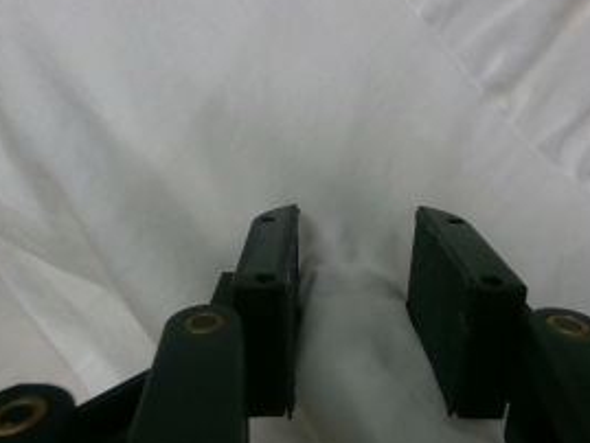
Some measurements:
1. Estimate the camera's range to the surface at <474, 362>. [m] Leave out the unit.
0.077
2. Work out which of the surface at <439, 330> and the surface at <281, 194> is closer to the camera.
surface at <439, 330>
3. Find the depth of the surface at <463, 268>. [m] Leave out the unit.
0.080
